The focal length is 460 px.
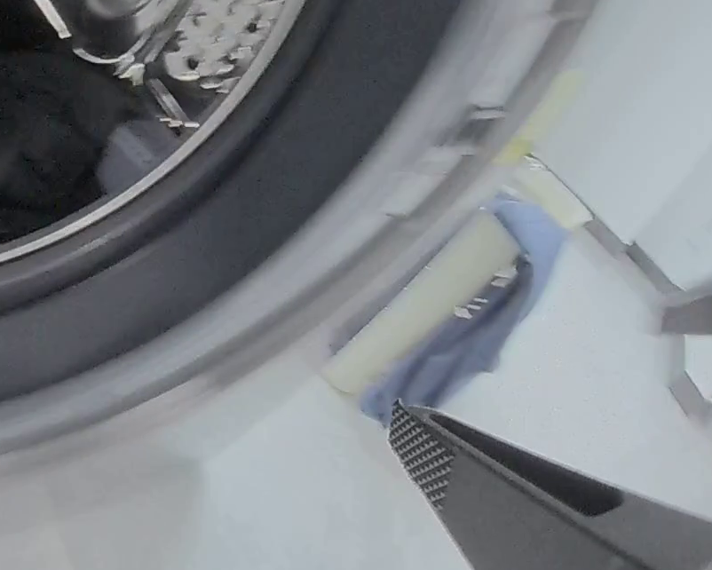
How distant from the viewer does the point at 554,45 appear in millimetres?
168

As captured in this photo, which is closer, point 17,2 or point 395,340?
point 17,2

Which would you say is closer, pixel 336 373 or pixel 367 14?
pixel 367 14

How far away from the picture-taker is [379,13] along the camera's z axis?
131 millimetres

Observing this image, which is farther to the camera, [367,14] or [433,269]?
[433,269]

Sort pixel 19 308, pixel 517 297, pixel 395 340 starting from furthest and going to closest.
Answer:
pixel 395 340, pixel 517 297, pixel 19 308

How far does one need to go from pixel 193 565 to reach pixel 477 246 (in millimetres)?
439

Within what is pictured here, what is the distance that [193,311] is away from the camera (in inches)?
6.68

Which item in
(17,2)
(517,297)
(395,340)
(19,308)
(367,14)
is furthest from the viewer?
(395,340)

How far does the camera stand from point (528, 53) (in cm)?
16.2

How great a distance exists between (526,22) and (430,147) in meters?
0.055

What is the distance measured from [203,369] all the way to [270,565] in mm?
382

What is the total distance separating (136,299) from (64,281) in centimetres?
3.9

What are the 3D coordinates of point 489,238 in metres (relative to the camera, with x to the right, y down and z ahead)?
(0.141, -0.045, 0.506)

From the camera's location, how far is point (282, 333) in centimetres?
23.6

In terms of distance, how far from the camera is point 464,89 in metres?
0.151

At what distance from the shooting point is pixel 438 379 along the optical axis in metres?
0.591

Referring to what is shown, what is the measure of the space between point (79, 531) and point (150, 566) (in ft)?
0.260

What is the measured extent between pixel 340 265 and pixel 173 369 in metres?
0.087

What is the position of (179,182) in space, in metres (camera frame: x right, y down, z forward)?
(-0.076, -0.044, 0.190)

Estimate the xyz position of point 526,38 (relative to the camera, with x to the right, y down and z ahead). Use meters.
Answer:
(0.066, -0.081, 0.155)

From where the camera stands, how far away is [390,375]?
2.049 feet

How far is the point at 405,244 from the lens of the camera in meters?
0.228
